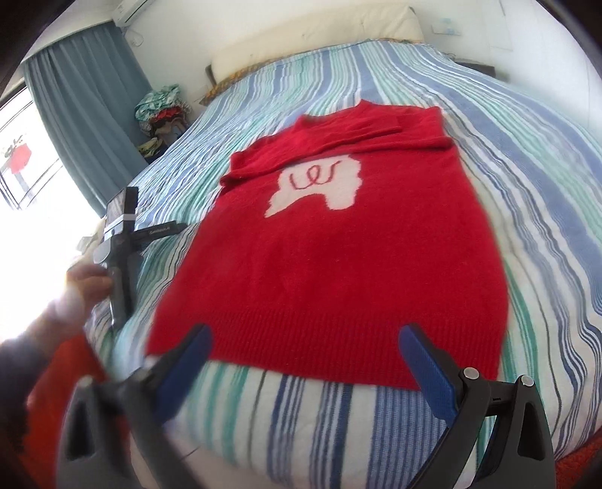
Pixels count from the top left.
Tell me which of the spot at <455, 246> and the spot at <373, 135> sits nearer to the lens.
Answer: the spot at <455, 246>
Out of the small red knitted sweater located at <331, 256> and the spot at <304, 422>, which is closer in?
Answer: the spot at <304, 422>
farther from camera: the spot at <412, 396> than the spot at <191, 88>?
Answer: no
